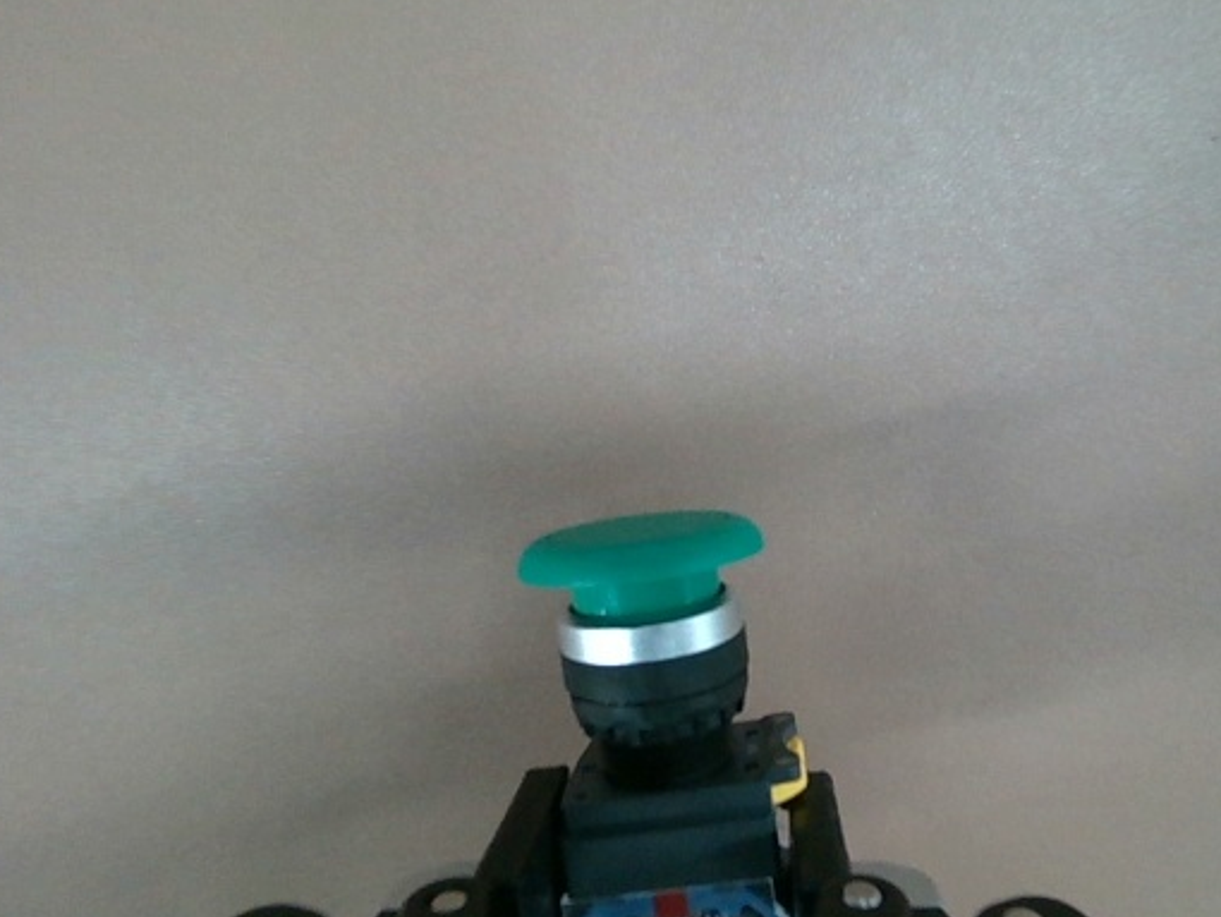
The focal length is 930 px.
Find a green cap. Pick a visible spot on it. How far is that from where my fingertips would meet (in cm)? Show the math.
Where the fingertips would meet: at (677, 817), depth ≈ 16.4 cm
Green cap: at (633, 571), depth ≈ 14.1 cm
Ahead = object depth − fingertip depth = 14.1 − 16.4 = -2.3 cm
Right of the fingertips ≈ -0.5 cm
Down from the fingertips ≈ -4.6 cm
Straight-line distance = √(ahead² + right² + down²) = √((-2.3)² + (-0.5)² + (-4.6)²) = 5.2 cm
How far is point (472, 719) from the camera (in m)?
0.239
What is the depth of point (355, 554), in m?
0.232
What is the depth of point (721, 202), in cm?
21.5
